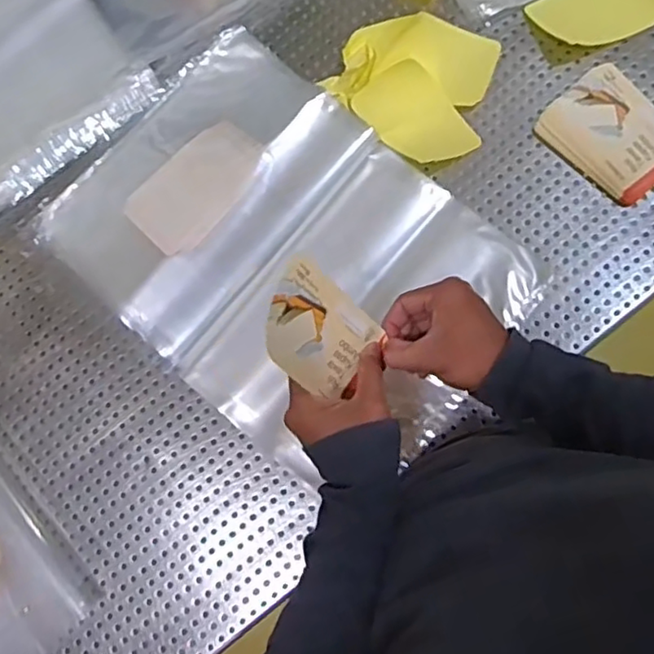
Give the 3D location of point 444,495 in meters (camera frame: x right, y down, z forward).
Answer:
(0.081, 0.116, 0.438)

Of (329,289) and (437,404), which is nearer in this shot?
(329,289)

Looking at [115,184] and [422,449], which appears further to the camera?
[115,184]

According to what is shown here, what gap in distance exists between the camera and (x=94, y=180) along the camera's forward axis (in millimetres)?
689

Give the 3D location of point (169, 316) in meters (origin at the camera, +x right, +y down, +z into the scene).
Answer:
(-0.157, -0.011, 0.636)

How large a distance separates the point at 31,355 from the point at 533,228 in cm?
53.9

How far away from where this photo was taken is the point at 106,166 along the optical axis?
693 mm

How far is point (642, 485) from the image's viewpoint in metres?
0.339

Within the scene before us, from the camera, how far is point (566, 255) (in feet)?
2.114

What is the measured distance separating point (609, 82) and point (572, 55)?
49 mm

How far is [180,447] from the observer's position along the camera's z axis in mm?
642

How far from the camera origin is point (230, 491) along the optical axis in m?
0.631

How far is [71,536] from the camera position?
0.624 meters

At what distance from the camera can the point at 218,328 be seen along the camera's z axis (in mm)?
648

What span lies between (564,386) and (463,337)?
3.11 inches

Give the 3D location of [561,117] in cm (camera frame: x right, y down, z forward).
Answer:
(24.6, -21.9, 66.6)

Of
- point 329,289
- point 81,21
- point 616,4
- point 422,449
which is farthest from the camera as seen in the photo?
point 81,21

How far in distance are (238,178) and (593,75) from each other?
0.390 metres

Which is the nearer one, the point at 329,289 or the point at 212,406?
the point at 329,289

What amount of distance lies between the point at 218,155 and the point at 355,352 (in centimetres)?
29.3

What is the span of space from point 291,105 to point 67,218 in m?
0.266

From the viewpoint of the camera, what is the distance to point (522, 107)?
682mm

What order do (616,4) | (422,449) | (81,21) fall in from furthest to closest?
1. (81,21)
2. (616,4)
3. (422,449)
